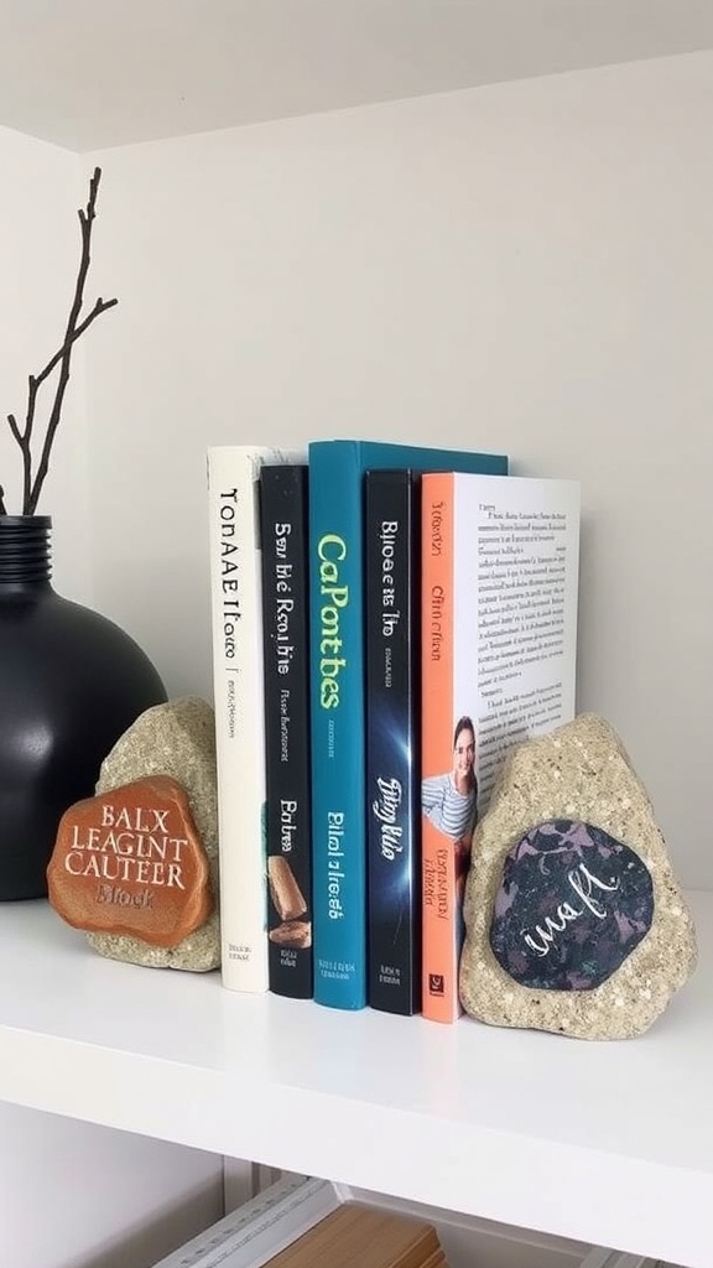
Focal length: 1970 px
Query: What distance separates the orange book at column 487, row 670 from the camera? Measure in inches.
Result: Maybe 32.5 inches.
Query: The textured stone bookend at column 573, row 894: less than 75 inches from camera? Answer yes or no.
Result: Yes.
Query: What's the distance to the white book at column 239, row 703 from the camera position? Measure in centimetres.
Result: I'd estimate 82.4 centimetres.
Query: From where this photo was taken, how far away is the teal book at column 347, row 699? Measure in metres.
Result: Maybe 0.807 metres.
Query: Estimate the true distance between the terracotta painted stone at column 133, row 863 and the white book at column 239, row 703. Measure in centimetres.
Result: Looks like 8.6 centimetres.
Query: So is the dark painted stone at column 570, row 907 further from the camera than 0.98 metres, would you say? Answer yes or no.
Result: No.
